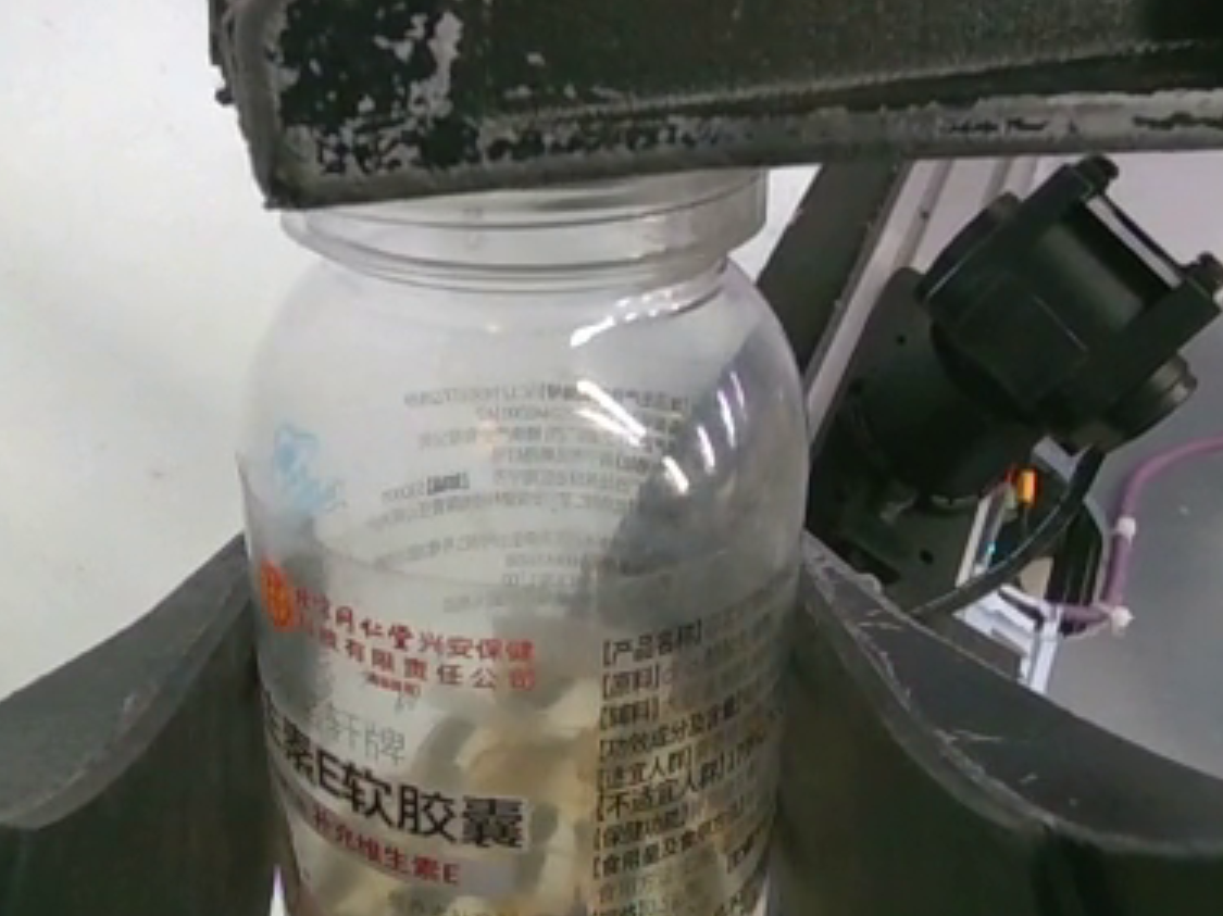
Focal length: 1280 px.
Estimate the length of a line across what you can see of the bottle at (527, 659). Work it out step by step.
True span: about 4.6 cm
Opposite edges: (264, 683), (783, 636)
Span in pixels = sqrt((783 - 264)^2 + (683 - 636)^2) = 521 px
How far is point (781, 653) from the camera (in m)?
0.117
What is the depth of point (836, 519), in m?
0.483
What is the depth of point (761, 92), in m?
0.082
